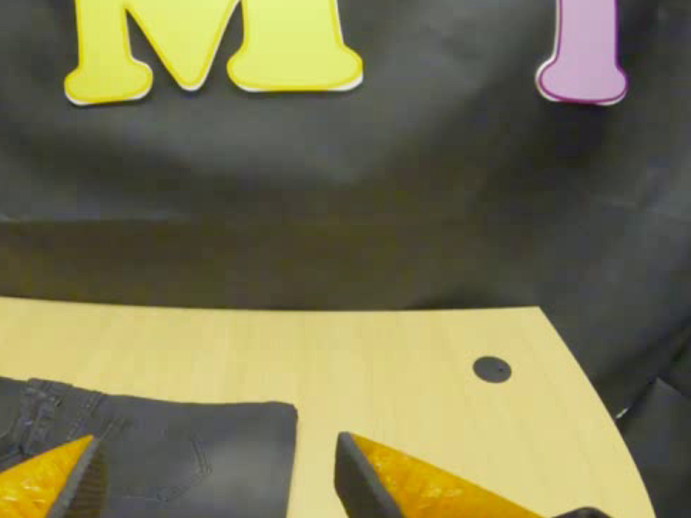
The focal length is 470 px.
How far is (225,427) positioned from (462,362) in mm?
327

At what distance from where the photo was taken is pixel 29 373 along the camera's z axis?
481 mm

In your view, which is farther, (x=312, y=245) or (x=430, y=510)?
(x=312, y=245)

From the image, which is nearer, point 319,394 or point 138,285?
point 319,394

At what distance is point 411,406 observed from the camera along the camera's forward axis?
51.5 cm

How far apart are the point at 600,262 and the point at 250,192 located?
0.575 meters

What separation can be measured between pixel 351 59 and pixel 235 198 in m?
0.229

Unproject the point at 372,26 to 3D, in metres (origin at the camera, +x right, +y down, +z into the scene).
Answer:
(0.046, -0.277, 0.430)

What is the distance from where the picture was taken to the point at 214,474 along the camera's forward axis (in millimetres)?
375

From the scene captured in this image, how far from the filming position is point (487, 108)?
1.632 ft

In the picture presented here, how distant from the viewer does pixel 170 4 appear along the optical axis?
0.386 metres

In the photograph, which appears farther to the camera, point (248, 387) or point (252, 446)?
point (248, 387)

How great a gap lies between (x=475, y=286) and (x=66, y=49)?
0.662 metres

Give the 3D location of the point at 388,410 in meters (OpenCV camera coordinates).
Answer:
(0.058, 0.197, 0.505)

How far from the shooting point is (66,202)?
500 millimetres

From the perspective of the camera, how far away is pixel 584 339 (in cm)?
72.0

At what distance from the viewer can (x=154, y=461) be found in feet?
1.229
